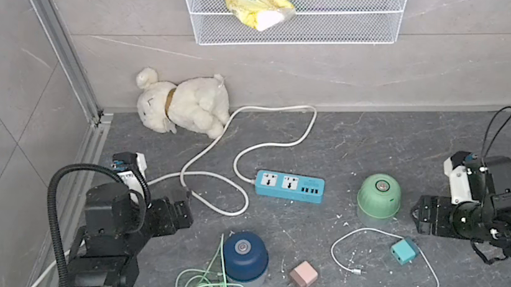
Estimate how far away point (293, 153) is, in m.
1.144
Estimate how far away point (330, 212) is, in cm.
103.2
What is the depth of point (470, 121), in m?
1.220
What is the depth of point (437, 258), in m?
0.959
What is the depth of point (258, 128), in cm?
120.3
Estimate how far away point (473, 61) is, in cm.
115.4
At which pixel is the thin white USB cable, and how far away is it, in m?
(428, 263), 0.945 m
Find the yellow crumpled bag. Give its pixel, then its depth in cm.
(257, 2), 86.5 cm
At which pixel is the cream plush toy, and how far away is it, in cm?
(205, 100), 111.2 cm
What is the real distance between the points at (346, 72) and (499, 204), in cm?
62.9
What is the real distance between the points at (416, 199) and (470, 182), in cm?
37.7
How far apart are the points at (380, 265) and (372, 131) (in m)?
0.379
